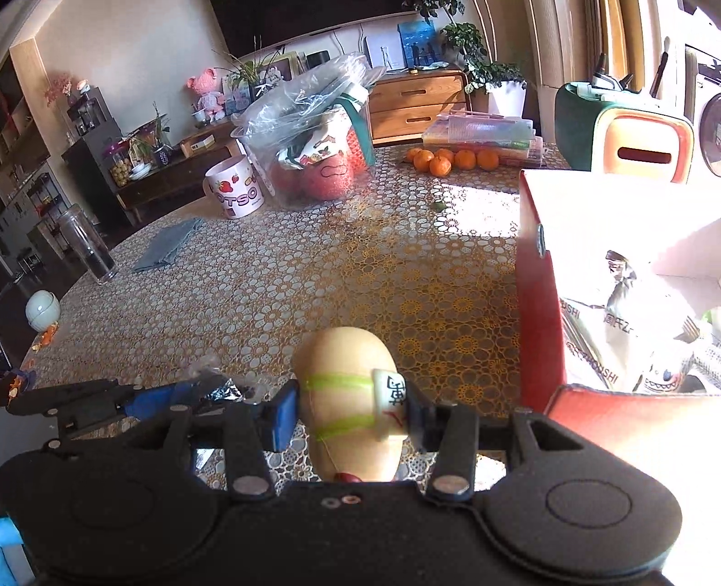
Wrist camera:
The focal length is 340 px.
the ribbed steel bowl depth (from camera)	not in this picture
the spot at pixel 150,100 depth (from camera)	1.829 m
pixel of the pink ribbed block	not in this picture
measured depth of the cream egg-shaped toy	0.121 m
